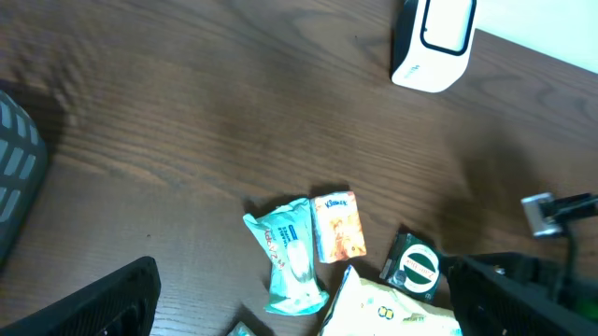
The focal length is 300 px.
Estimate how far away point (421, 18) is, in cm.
37.8
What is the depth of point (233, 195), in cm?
34.4
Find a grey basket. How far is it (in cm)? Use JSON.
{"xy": [23, 154], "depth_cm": 24.0}
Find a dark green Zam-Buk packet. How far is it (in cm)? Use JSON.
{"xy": [409, 273], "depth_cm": 35.8}
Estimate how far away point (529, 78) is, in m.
0.512
